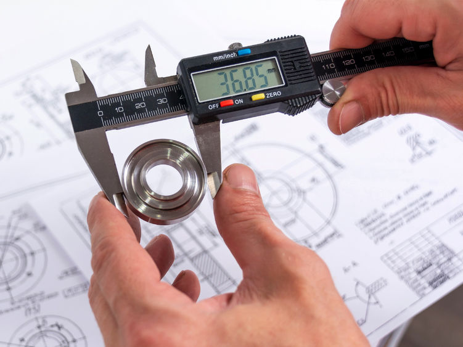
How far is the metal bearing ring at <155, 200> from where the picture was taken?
The metal bearing ring at <155, 200> sits about 30.8cm away.
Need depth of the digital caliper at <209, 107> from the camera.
The depth is 31.2cm.
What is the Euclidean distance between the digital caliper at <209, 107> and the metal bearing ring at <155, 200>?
Best guess: 4.9cm.
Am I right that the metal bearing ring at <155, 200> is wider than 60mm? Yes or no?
No
